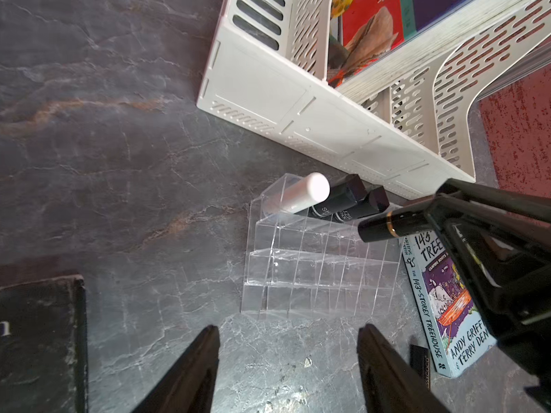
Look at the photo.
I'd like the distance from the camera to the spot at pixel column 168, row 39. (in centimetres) 22.3 centimetres.
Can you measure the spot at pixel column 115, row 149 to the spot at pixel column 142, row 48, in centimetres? 9.3 centimetres.
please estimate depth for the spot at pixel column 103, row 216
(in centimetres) 17.3 centimetres.
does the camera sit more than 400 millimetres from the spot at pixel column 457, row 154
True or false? False.
